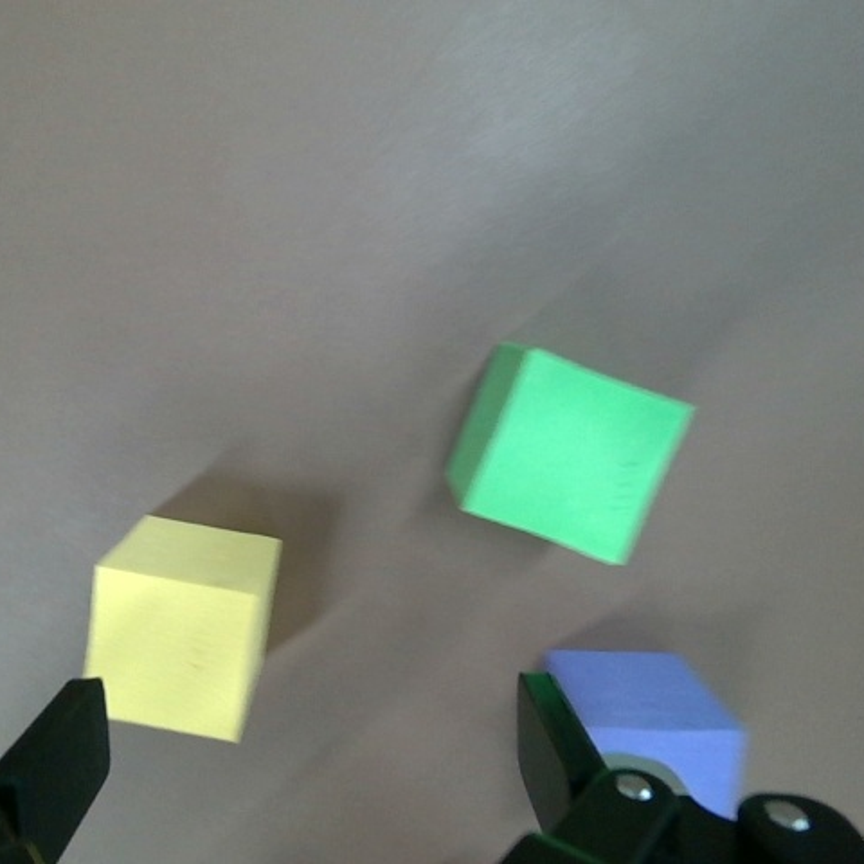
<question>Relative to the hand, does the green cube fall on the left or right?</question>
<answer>right</answer>
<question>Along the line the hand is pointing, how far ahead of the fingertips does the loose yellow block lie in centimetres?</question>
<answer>about 8.7cm</answer>
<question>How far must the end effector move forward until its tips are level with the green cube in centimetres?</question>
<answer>about 8.2cm</answer>
